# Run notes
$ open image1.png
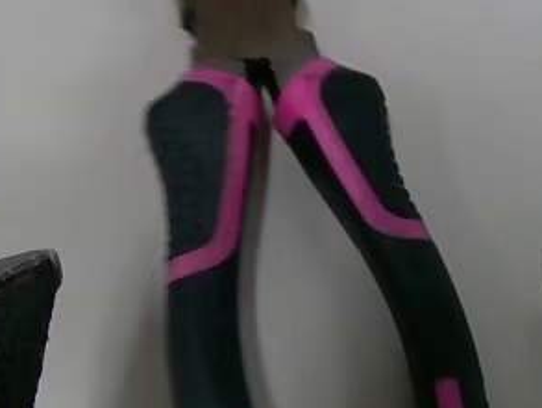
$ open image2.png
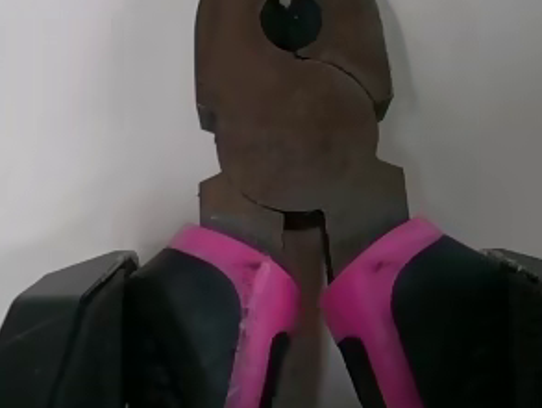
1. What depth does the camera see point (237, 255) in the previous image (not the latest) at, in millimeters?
129 millimeters
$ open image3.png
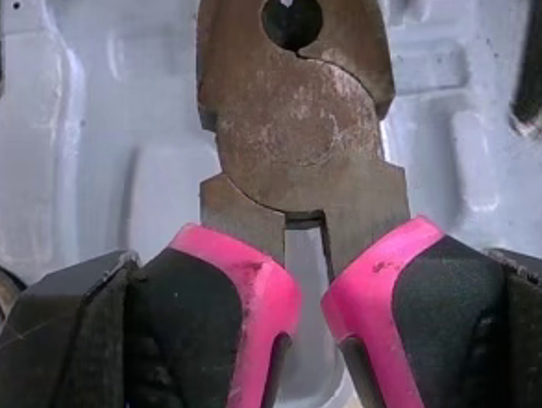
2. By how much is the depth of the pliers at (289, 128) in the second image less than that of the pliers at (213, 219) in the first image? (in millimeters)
26 millimeters
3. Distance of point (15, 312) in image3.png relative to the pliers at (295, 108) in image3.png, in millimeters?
48 millimeters
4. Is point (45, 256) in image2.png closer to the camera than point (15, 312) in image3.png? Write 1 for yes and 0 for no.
0
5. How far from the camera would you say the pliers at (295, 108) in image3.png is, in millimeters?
103 millimeters
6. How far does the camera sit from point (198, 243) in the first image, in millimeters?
126 millimeters
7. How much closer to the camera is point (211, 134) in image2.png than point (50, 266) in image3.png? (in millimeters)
55 millimeters
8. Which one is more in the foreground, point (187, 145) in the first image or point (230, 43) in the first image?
Point (187, 145) in the first image
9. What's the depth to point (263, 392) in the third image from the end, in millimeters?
139 millimeters
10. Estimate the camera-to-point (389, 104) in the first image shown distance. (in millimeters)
167 millimeters
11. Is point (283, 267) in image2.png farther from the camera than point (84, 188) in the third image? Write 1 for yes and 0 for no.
0
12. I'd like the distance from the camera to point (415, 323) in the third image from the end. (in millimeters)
126 millimeters
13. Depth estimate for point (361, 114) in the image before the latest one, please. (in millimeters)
102 millimeters
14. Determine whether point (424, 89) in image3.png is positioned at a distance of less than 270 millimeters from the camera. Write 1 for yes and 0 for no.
1
